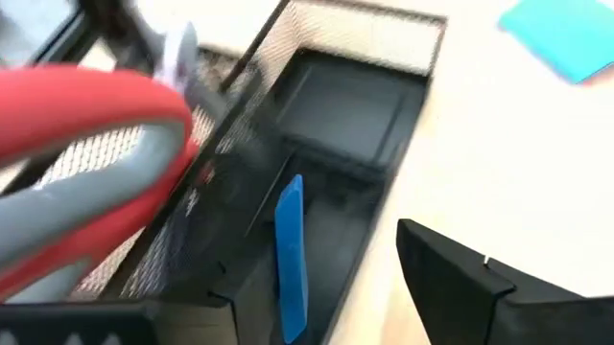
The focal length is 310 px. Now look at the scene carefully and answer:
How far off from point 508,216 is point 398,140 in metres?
0.075

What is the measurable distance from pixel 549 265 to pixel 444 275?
0.122 meters

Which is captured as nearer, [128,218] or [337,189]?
[128,218]

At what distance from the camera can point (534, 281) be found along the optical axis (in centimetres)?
6.2

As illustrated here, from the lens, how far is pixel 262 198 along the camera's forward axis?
0.178 meters

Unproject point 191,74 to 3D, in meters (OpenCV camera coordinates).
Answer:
(-0.046, -0.040, 0.121)

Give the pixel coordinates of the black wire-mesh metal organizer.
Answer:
(317, 114)

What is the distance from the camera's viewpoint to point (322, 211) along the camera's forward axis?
0.182 m

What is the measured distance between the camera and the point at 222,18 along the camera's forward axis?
0.907ft

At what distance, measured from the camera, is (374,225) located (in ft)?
0.579

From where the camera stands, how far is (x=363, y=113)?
20.7 cm

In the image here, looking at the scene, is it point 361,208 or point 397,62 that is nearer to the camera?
point 361,208

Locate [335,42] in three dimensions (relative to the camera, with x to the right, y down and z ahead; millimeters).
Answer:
(19, -97, 226)

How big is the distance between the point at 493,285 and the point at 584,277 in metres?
0.138

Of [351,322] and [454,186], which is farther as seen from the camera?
[454,186]

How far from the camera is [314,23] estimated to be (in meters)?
0.219

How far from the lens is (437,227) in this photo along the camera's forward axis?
0.172 metres

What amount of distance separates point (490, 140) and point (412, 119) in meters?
0.049
